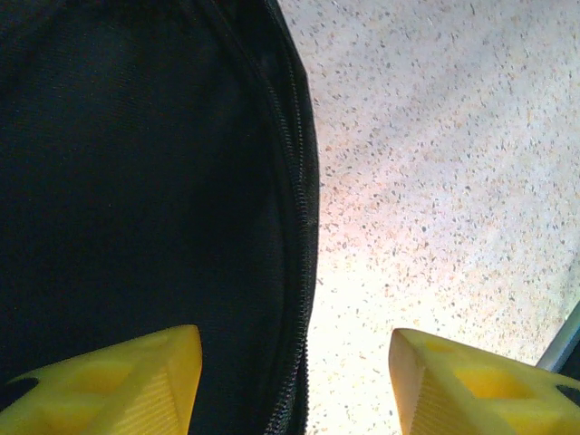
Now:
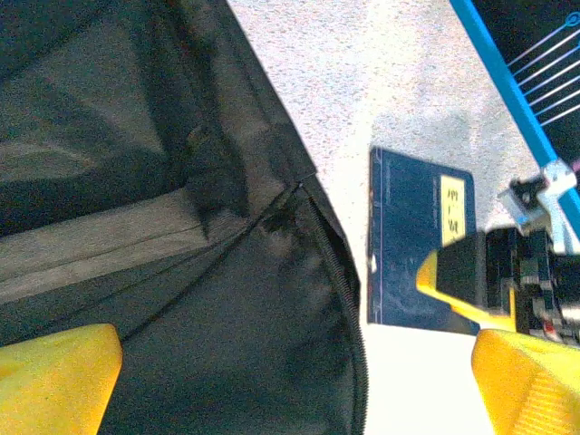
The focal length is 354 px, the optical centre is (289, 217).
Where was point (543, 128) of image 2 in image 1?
out of view
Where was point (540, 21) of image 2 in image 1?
out of view
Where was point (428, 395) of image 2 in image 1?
[423, 241]
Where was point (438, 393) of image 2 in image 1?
[436, 235]
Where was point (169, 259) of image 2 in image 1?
out of view
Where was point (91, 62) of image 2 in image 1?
out of view
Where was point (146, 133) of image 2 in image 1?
out of view
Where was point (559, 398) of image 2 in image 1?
on the gripper
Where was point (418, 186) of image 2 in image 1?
out of view
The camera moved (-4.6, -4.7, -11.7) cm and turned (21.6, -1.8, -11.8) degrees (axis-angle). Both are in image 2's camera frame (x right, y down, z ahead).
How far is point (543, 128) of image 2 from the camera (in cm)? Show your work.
Match in image 1: out of view, so can't triangulate
Depth ≈ 55.1 cm
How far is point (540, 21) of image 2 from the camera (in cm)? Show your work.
Match in image 1: out of view, so can't triangulate
Depth ≈ 51.5 cm
